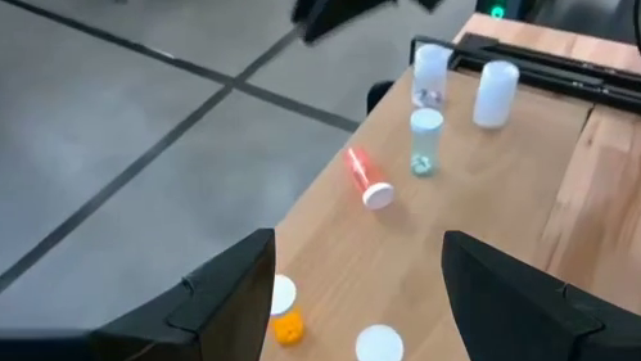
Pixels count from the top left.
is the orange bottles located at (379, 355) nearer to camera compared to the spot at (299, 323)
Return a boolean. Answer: True
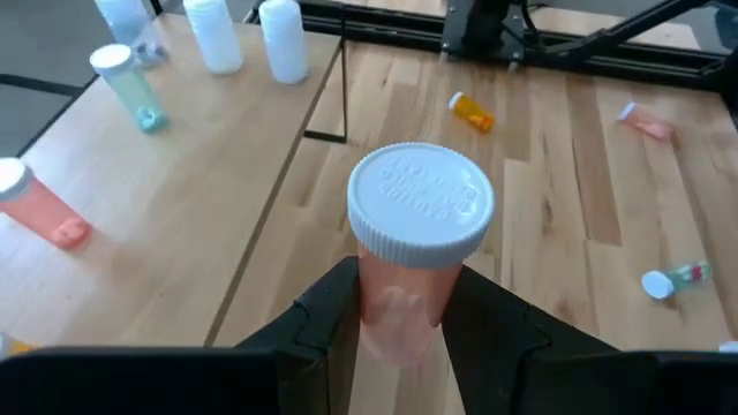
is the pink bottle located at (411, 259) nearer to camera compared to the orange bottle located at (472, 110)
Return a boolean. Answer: True
